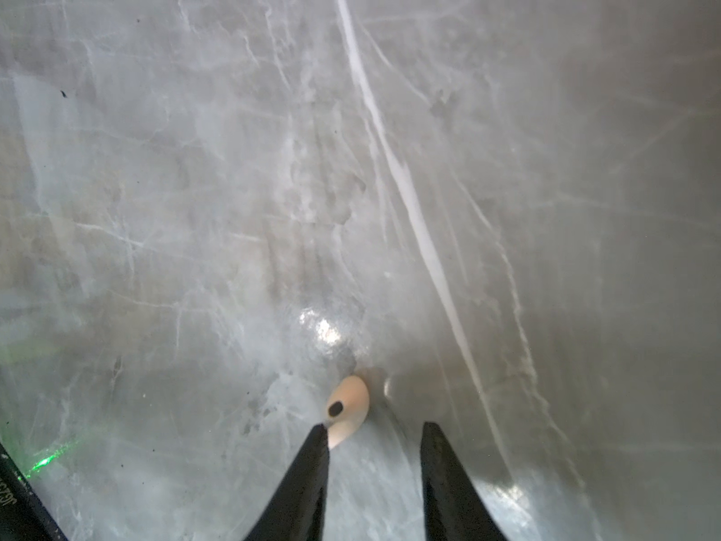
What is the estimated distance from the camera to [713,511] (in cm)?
8.0

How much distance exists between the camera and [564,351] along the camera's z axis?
8.9 centimetres

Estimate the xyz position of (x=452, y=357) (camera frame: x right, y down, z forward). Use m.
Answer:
(0.031, 0.027, 0.100)

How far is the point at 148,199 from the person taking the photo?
0.467 ft

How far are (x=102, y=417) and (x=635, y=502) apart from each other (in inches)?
9.09

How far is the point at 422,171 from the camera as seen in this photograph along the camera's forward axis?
100 mm

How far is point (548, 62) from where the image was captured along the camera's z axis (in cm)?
8.5

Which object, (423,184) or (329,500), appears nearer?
(423,184)

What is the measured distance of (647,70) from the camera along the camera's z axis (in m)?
0.078

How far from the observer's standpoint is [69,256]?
0.165 metres

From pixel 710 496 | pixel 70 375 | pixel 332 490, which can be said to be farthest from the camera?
pixel 70 375

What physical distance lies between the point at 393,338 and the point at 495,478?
53 mm

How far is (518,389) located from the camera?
9.4 centimetres

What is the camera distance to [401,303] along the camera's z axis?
4.14 inches

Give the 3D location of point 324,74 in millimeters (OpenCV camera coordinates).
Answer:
(-13, -66, 109)

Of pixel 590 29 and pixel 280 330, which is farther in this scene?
pixel 280 330

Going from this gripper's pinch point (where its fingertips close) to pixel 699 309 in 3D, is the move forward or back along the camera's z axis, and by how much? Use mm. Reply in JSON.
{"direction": "back", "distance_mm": 18}

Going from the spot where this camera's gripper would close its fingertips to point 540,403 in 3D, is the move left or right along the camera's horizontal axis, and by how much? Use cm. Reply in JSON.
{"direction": "right", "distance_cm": 5.3}

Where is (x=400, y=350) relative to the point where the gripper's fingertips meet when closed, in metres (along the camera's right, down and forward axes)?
(0.011, -0.024, 0.011)

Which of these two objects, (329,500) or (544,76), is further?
(329,500)

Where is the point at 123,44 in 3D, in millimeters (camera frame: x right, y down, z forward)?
(-108, -96, 141)

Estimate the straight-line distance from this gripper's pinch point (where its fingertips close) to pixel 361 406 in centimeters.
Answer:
1.2

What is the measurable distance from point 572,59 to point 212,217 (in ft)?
0.444

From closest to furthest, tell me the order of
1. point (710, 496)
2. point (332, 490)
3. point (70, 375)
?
point (710, 496), point (332, 490), point (70, 375)

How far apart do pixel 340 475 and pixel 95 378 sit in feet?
0.466

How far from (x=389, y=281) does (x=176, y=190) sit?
103 mm

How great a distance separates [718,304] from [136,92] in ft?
0.726
